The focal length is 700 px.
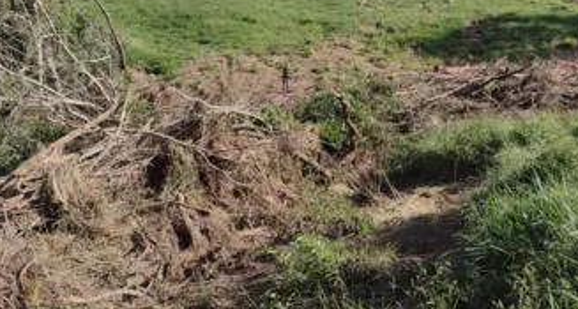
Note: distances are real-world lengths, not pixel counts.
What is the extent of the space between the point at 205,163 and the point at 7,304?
2.53 meters

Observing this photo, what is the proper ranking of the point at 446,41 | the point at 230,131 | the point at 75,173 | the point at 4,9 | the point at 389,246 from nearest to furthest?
the point at 389,246 < the point at 75,173 < the point at 230,131 < the point at 4,9 < the point at 446,41

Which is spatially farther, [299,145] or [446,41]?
[446,41]

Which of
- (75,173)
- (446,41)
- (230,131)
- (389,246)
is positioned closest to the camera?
(389,246)

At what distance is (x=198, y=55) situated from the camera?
16080 mm

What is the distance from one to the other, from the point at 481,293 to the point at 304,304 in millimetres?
1336

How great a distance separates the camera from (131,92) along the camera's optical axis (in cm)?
816

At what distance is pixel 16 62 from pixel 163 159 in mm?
2739

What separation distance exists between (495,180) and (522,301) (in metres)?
2.58

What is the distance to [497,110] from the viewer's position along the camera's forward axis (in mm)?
10463

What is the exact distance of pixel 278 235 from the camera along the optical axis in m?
6.60

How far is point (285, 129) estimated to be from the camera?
8250mm

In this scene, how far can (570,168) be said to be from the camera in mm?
5309

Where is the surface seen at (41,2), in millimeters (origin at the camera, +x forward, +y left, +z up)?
(9380, 3268, 2017)

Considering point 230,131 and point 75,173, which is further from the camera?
point 230,131

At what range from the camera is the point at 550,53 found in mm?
14677

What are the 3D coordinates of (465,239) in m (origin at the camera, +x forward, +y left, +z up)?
(4.61, -1.18, -0.57)

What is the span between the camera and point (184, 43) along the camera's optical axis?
1721 cm

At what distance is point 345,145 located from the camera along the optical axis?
882 centimetres

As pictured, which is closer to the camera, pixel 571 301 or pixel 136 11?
pixel 571 301

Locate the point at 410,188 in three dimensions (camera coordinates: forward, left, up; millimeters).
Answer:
(7919, -1403, -383)

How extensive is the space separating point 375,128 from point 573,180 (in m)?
4.44

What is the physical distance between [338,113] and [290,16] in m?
10.4
